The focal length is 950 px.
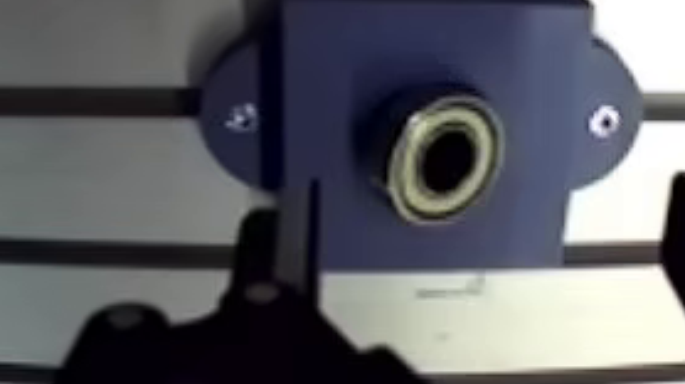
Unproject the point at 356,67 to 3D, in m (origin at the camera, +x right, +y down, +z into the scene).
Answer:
(0.003, -0.030, 0.225)

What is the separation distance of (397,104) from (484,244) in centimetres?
4.9

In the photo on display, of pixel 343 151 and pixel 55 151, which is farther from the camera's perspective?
pixel 55 151

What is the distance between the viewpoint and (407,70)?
0.741 feet

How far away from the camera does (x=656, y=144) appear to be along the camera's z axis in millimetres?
265

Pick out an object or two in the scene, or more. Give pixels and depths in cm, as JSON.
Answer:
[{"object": "housing", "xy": [353, 55], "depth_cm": 22.3}, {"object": "bearing", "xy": [444, 163], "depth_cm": 23.1}]

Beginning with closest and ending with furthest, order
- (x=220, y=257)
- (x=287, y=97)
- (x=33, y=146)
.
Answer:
(x=287, y=97) < (x=33, y=146) < (x=220, y=257)

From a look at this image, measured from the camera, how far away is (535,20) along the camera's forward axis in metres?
0.221

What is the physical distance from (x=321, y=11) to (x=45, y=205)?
10.8cm

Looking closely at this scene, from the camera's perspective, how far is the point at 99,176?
266mm

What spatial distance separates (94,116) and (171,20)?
0.120ft

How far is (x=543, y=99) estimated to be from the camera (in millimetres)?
230

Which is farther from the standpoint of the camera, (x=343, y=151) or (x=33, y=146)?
(x=33, y=146)

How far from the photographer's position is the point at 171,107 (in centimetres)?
26.0

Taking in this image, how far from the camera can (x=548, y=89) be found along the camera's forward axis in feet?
0.753

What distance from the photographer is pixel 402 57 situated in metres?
0.224

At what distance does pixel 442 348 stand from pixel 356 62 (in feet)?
0.372

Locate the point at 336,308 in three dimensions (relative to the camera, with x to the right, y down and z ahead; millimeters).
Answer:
(-2, 36, 290)
